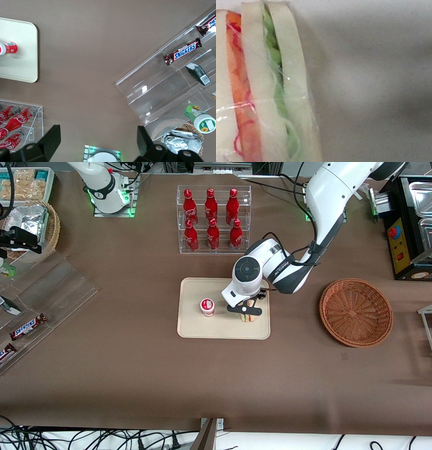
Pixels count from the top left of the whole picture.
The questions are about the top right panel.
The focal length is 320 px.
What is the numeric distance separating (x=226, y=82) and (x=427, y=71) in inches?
4.66

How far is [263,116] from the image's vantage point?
5.13 inches

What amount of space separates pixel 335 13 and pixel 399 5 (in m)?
0.036

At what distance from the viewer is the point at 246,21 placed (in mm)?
152

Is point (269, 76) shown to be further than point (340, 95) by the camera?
No

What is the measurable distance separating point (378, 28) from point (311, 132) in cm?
8.2

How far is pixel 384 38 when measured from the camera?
0.621 ft

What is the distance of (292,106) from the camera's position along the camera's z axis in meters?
0.135

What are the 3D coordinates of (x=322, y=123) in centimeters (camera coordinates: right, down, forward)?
(-0.1, 2.7, 20.5)

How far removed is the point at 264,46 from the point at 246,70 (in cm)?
1.4

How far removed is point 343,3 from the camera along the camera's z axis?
18.3 centimetres

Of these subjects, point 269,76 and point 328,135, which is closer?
point 269,76

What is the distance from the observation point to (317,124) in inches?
8.05

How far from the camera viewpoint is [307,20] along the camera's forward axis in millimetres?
186

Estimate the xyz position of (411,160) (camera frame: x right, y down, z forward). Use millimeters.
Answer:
(55, 50, 213)

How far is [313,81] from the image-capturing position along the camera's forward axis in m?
0.196

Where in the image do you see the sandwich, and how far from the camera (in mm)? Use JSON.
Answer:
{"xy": [264, 143], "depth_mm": 128}

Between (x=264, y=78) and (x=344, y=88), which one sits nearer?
(x=264, y=78)
